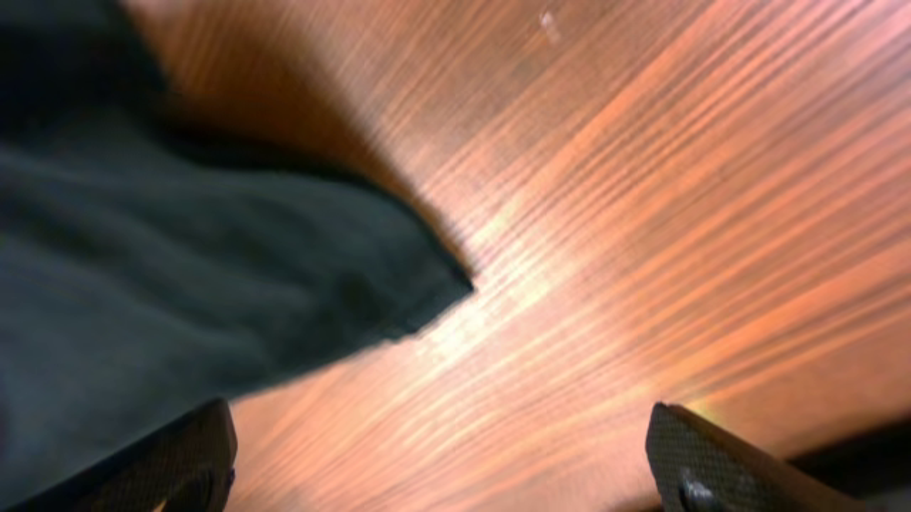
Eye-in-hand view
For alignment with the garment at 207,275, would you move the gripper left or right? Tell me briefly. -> Relative to the end effector, the garment at 207,275 falls on the left.
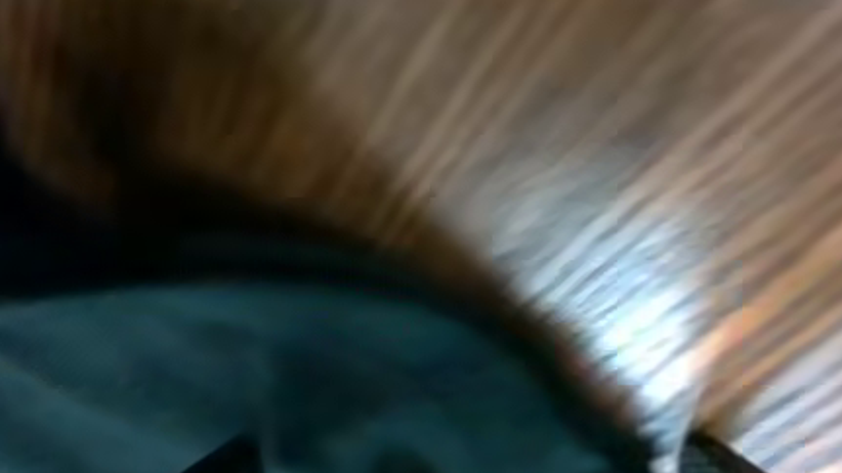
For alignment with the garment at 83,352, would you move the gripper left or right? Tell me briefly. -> Relative to the end effector, the garment at 83,352 falls on the left.
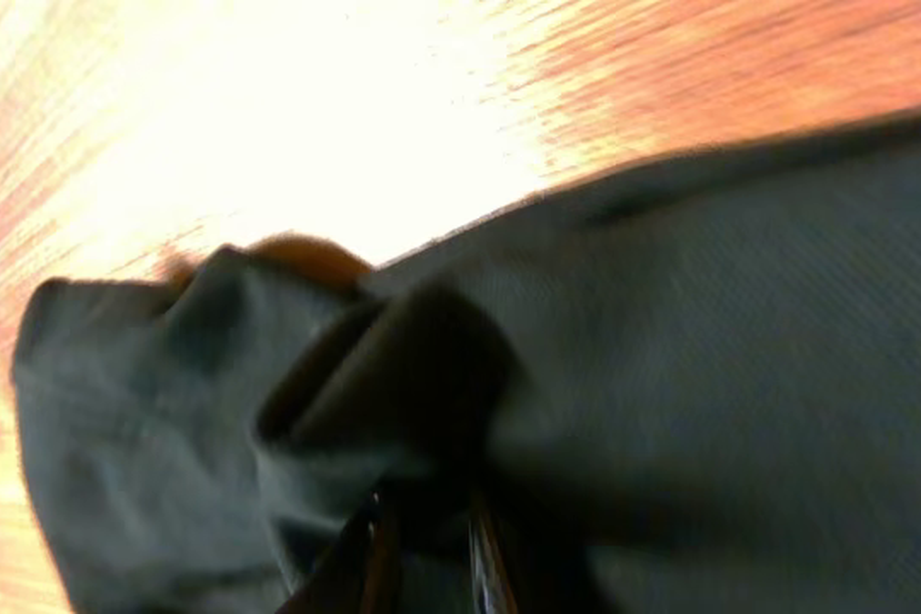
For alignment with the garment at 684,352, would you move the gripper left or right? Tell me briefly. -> Relative to the end effector, the garment at 684,352 falls on the right.
